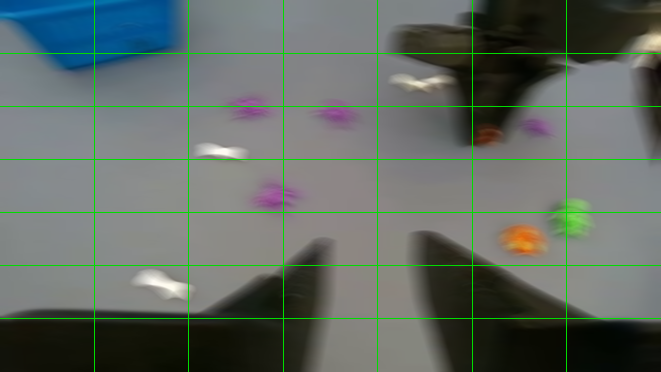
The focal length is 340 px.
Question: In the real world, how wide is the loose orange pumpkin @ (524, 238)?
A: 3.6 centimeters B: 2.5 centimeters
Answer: B

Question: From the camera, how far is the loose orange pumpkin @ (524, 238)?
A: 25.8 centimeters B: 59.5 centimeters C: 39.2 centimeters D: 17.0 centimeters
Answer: A

